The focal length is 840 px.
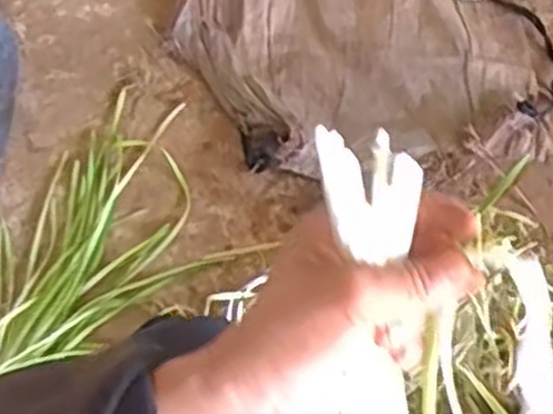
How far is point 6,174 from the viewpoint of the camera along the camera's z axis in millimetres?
992

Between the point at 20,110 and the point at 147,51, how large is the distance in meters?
0.185

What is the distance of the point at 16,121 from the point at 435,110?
544mm

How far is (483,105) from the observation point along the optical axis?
111.8 centimetres

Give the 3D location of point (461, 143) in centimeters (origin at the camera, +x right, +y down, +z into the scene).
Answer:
(22.9, -8.1, 104.6)

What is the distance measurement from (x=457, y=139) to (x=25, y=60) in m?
0.577

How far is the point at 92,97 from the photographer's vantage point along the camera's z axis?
3.529ft

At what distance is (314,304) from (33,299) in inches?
24.36

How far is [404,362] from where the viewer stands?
37.3 centimetres

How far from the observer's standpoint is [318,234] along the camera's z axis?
365 millimetres

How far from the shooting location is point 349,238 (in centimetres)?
36.2

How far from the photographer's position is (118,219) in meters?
0.980

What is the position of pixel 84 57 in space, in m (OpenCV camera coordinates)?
(-0.260, -0.202, 1.108)

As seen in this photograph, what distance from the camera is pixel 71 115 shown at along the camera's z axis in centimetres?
106.5

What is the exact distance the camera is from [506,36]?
1203 mm

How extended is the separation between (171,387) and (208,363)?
0.018m

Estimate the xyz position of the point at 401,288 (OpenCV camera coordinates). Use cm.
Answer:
(5.1, 3.3, 35.4)

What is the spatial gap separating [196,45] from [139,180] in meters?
0.235
